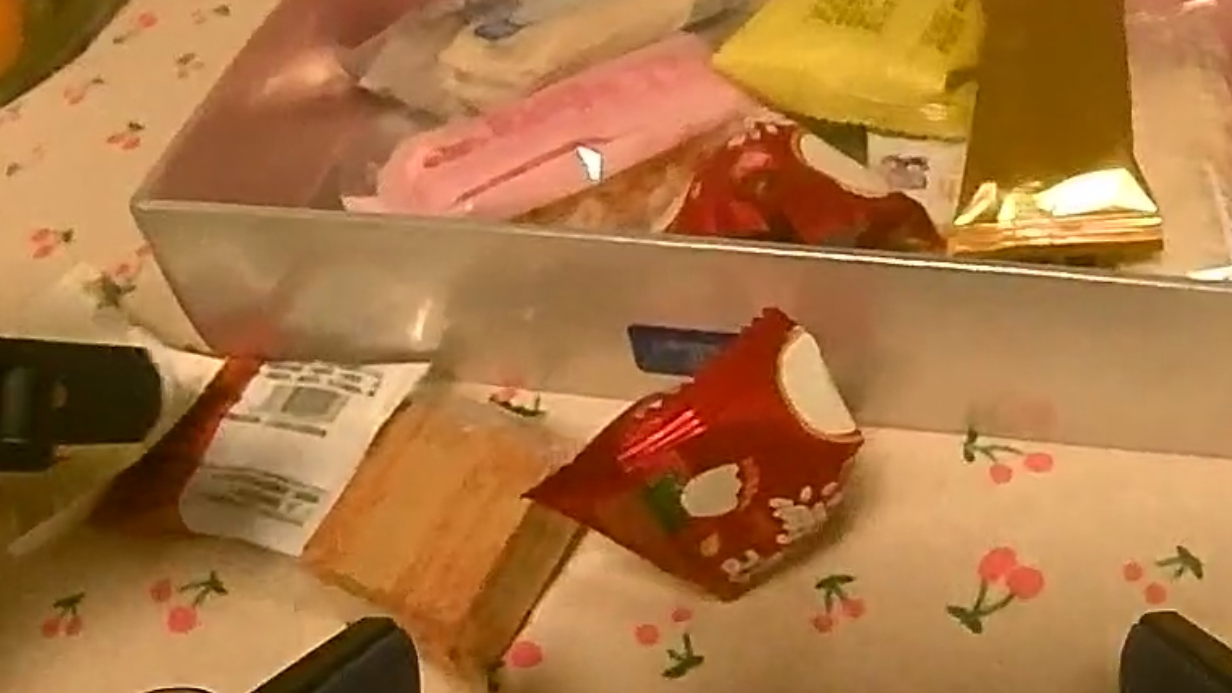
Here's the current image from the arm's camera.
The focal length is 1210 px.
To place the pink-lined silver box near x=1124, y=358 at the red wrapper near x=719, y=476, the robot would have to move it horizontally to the left in the image.
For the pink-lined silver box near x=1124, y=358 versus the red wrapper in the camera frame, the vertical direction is up.
